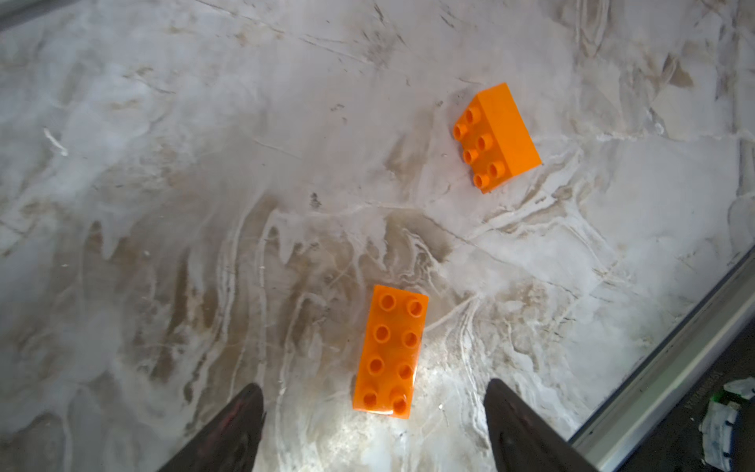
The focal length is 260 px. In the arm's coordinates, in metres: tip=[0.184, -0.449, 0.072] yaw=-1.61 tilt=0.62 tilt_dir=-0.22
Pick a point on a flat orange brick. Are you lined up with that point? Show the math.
Flat orange brick: pixel (390, 353)
Going straight down, the gripper lands at: (358, 363)
Gap right in the picture ≈ 0.018 m
Gap up in the picture ≈ 0.005 m
Picture right, in the arm's axes = (cos(yaw), sin(yaw)) = (cos(-1.61), sin(-1.61)) = (-0.039, -0.999)
Picture up, in the arm's axes = (-sin(yaw), cos(yaw)) = (0.999, -0.039)
Move = gap right · picture right + gap up · picture up = 0.018 · (-0.039, -0.999) + 0.005 · (0.999, -0.039) = (0.004, -0.018) m
Target = tip + move = (0.184, -0.449) + (0.004, -0.018) = (0.188, -0.467) m
Distance to move = √(0.004² + (-0.018)²) = 0.018 m
Lined up (within 0.02 m)? 0.018 < 0.02, so yes
